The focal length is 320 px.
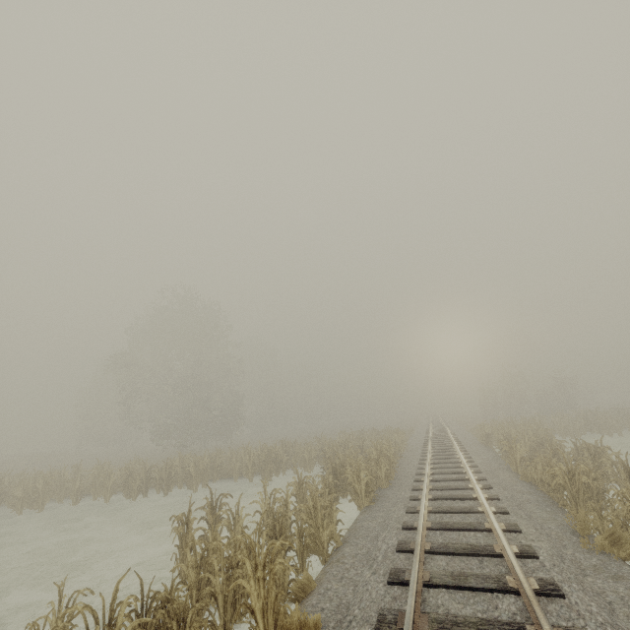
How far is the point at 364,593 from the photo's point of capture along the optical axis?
5133mm

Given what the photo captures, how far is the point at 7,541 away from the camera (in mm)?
12219

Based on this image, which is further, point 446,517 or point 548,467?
point 548,467

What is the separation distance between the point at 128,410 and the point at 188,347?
30.3 ft

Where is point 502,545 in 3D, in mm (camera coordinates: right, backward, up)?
(3570, -5996, -4394)

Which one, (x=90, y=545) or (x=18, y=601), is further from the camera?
(x=90, y=545)

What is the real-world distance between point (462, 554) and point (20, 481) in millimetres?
22505

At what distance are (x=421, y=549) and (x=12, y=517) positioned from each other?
67.3 ft

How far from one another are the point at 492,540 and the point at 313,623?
4.20 metres

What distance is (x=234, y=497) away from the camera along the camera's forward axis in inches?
616

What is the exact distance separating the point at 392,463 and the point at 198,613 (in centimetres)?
1041

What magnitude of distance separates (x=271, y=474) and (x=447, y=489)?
11133mm

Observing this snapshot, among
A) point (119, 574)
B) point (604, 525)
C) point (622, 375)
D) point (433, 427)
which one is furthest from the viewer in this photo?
point (622, 375)

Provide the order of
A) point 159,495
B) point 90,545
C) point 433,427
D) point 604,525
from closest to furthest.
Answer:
point 604,525
point 90,545
point 159,495
point 433,427

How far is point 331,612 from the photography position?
4871 mm

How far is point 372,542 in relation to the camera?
7.26 meters

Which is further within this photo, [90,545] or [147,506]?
[147,506]

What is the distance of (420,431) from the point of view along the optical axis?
34656 mm

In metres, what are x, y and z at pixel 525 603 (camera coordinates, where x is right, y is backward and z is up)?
(2.87, -4.31, -3.95)

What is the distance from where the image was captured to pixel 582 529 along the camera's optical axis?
6.68 meters

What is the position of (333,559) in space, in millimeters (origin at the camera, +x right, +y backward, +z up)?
(398, -6891, -5351)
